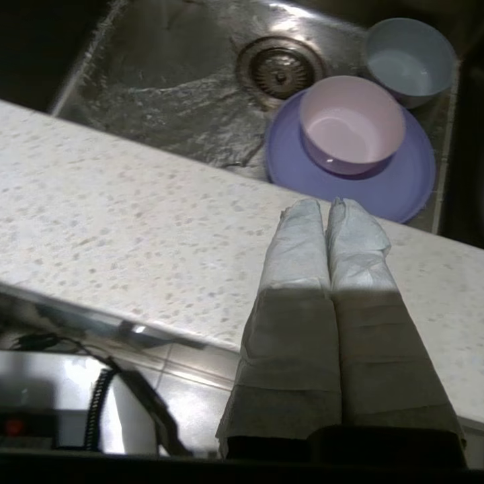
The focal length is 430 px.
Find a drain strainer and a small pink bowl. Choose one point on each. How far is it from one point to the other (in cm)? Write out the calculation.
Drain strainer: at (279, 66), depth ≈ 57.0 cm
Small pink bowl: at (351, 115), depth ≈ 52.2 cm
Gap across the image ≈ 11.7 cm
Depth gap = 57.0 - 52.2 = 4.8 cm
Distance = √(gap across the image² + depth gap²) = √(11.7² + 4.8²) = 12.6 cm
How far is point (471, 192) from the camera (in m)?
0.49
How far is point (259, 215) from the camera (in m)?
0.24
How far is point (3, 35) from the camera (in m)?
0.40
